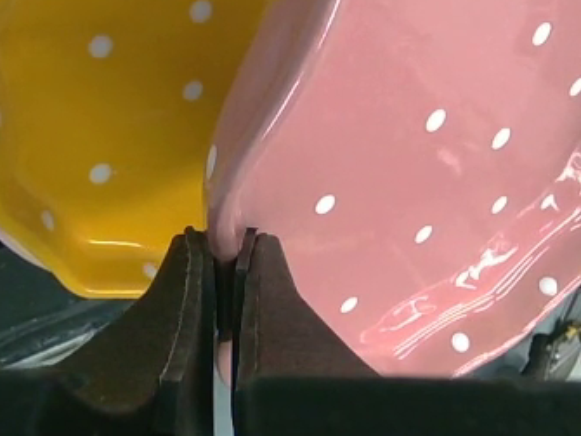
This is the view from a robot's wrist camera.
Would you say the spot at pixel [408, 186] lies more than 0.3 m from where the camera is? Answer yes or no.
No.
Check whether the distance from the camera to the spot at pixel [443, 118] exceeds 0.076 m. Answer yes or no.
Yes.
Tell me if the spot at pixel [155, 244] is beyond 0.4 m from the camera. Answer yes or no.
No.
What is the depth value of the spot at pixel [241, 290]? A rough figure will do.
0.11 m.
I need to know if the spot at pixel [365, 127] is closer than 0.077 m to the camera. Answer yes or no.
No.
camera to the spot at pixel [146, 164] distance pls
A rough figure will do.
0.25 m.
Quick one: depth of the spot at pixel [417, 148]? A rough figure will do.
0.17 m.
